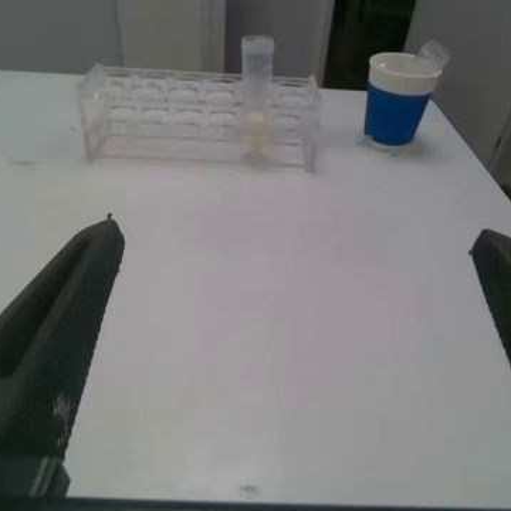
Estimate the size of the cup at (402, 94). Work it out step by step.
Actual size ≈ 10.0 cm
Edges: (399, 145), (406, 54)
Size in pixels = √((406 − 399)² + (145 − 54)²) = 91 px
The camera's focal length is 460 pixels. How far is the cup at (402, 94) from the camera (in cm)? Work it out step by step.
Depth = focal length × actual size / size in pixels = 460 × 10.0 / 91 = 50.5 cm
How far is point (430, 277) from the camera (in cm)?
37.0
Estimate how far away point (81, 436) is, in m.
0.254
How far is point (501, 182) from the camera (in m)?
1.762
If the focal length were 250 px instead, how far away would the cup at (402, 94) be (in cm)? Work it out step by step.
Depth = focal length × actual size / size in pixels = 250 × 10.0 / 91 = 27.5 cm
